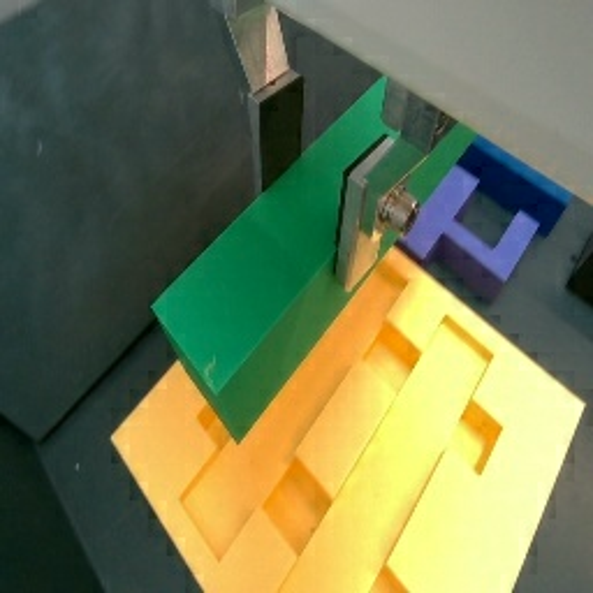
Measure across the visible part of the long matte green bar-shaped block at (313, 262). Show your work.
Actual size ≈ 5.3 cm
Endpoints: (253, 202), (348, 297)
Size in pixels = √((348 − 253)² + (297 − 202)²) = 134 px
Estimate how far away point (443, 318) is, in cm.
27.6
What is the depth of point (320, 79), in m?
0.421
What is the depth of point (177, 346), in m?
0.119
